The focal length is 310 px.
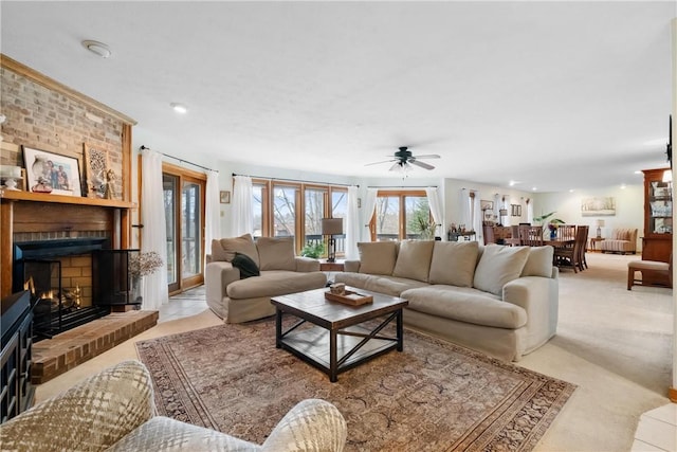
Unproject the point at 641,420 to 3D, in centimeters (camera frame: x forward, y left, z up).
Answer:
(172, -171, -110)

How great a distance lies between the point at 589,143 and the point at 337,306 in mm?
4536

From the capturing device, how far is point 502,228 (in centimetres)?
817

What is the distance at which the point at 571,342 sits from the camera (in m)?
2.83

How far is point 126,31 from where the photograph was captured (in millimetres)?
1885

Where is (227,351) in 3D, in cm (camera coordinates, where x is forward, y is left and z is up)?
(263, 95, -108)

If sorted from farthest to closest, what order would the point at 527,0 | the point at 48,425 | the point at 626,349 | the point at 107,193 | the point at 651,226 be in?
1. the point at 651,226
2. the point at 107,193
3. the point at 626,349
4. the point at 527,0
5. the point at 48,425

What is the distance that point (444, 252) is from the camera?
3566mm

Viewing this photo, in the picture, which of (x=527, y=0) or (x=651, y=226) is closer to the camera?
(x=527, y=0)

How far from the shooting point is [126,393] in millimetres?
1034

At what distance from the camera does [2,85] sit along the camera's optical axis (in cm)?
234

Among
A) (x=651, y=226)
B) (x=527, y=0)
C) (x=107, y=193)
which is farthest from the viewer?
(x=651, y=226)

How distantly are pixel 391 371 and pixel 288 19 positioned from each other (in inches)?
95.5

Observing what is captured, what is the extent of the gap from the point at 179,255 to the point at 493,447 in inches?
187

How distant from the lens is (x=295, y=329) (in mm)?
3141

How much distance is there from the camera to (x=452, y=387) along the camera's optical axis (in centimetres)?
205

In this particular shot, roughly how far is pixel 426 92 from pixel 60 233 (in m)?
3.61

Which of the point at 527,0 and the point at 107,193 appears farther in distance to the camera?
the point at 107,193

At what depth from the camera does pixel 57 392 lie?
2025 millimetres

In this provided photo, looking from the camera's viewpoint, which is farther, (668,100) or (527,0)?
(668,100)

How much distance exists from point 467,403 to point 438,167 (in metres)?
5.21

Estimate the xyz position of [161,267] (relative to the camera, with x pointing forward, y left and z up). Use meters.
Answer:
(4.08, 2.36, -0.55)

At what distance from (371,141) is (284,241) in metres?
1.92
